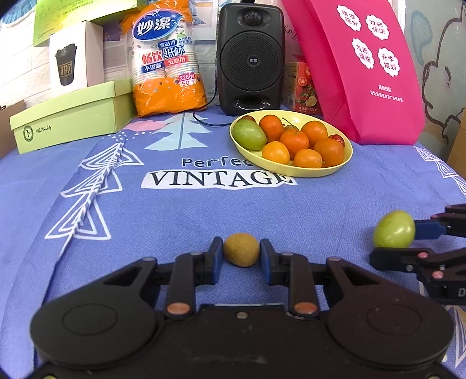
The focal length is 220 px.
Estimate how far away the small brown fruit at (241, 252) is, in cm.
15.1
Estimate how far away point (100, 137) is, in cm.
31.5
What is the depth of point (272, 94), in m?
0.383
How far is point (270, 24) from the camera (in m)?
0.306
